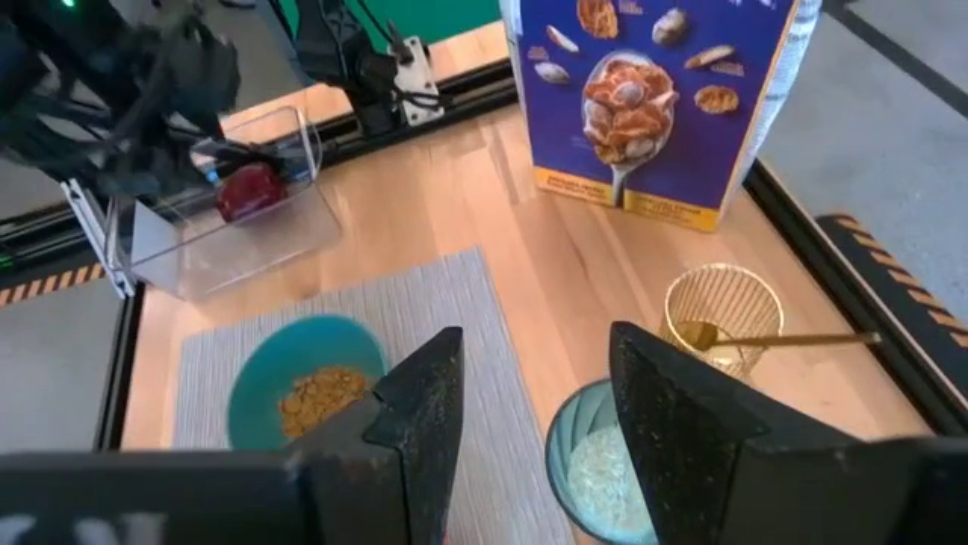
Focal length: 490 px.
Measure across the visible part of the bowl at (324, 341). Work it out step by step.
Real span ≈ 14.3 cm
Edges: (227, 425), (365, 328)
Span in pixels = sqrt((365 - 227)^2 + (425 - 328)^2) = 169 px
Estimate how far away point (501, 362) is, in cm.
47.8
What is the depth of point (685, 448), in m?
0.072
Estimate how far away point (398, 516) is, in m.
0.060
